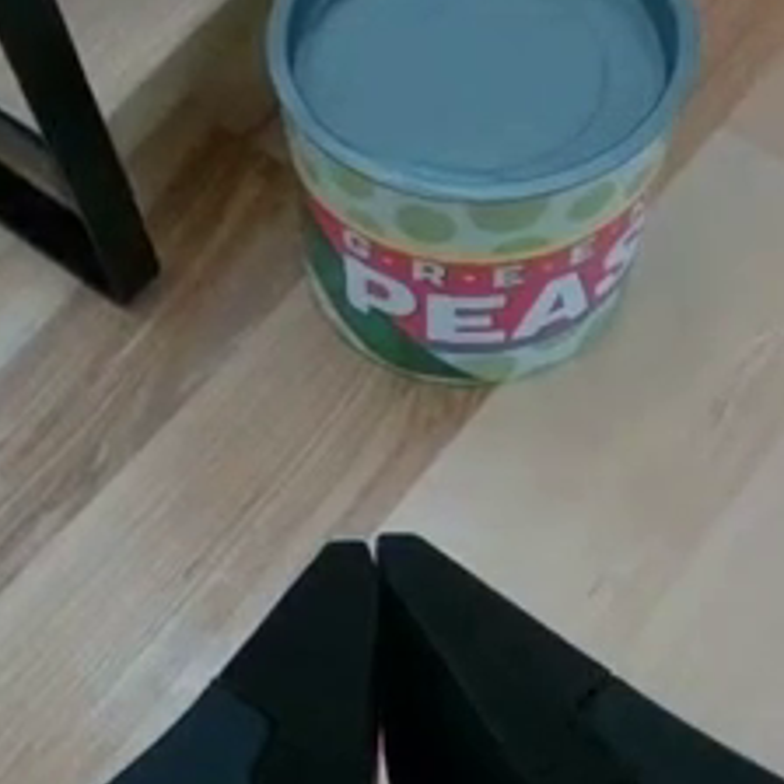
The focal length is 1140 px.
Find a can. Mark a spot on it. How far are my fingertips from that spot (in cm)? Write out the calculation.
Where the fingertips would meet: at (368, 590), depth ~ 11.0 cm
Can: at (481, 26), depth ~ 18.0 cm
Forward = object depth - fingertip depth = 18.0 - 11.0 = 7.0 cm
Right of the fingertips ~ 2.5 cm
Down from the fingertips ~ -7.7 cm
Total distance = sqrt(forward**2 + right**2 + down**2) = sqrt(7.0**2 + 2.5**2 + (-7.7)**2) = 10.7 cm
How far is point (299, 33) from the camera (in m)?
0.181
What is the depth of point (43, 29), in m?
0.163
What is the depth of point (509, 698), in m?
0.071
